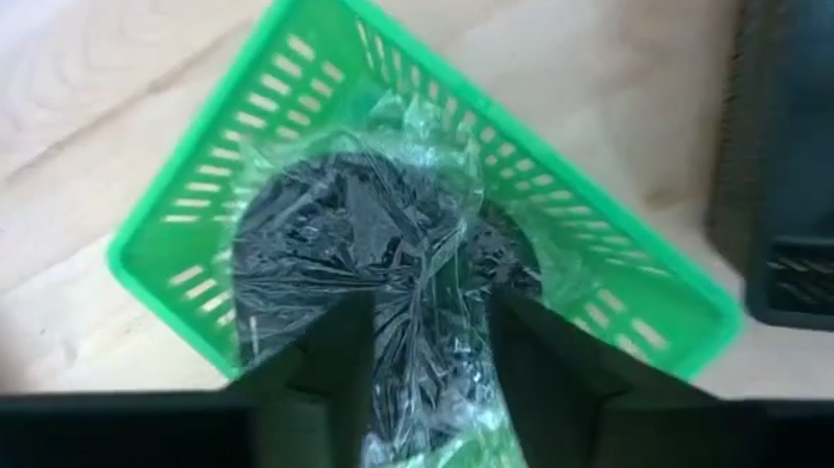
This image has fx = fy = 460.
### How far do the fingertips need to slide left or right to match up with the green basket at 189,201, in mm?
left: 77 millimetres

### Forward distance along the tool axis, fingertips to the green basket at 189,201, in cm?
4.8 centimetres

